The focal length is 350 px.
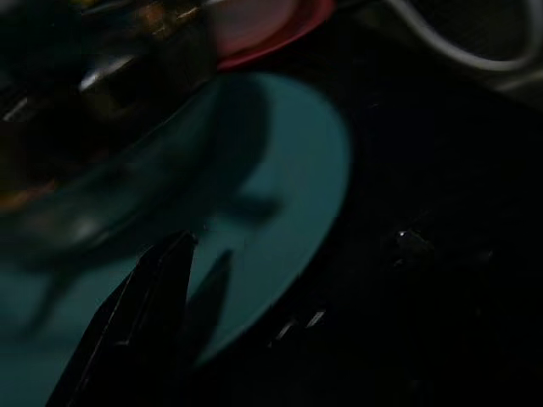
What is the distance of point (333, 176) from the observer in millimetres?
144

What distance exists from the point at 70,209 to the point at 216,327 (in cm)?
6.6

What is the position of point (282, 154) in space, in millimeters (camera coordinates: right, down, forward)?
(3, -22, 175)

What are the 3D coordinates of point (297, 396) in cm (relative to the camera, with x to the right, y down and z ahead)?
(0.6, 5.8, 9.9)

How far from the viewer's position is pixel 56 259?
145 millimetres

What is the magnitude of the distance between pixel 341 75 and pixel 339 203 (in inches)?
5.43

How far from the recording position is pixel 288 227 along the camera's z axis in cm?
13.7

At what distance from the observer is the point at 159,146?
0.14 meters

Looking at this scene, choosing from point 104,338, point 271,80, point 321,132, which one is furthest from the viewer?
point 271,80

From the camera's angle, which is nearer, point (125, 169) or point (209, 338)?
point (209, 338)

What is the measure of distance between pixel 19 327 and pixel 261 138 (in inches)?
5.48

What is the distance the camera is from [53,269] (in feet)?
0.49

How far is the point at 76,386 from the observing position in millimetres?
61

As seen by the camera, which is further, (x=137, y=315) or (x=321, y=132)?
(x=321, y=132)

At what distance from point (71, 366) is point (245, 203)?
102mm

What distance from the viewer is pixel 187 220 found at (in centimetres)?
15.8

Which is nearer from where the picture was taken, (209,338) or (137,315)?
(137,315)

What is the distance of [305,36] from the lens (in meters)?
0.30

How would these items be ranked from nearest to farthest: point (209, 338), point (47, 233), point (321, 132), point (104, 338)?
point (104, 338)
point (209, 338)
point (47, 233)
point (321, 132)

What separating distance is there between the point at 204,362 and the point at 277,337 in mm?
24

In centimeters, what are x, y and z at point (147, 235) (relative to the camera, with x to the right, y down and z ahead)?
(-5.5, 1.6, 14.5)

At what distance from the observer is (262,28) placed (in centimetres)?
28.0

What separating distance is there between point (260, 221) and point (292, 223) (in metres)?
0.02
